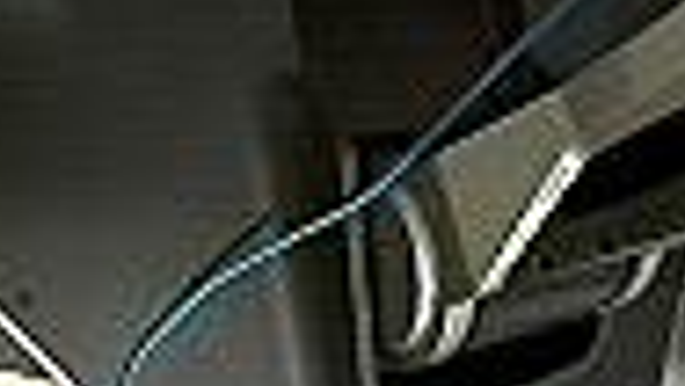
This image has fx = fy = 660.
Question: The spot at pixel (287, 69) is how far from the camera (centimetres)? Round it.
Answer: 40 centimetres.

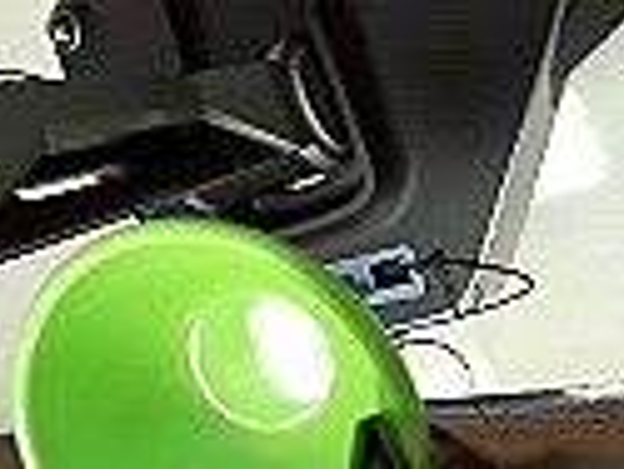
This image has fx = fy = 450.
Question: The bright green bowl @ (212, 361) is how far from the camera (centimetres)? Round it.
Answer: 17 centimetres.

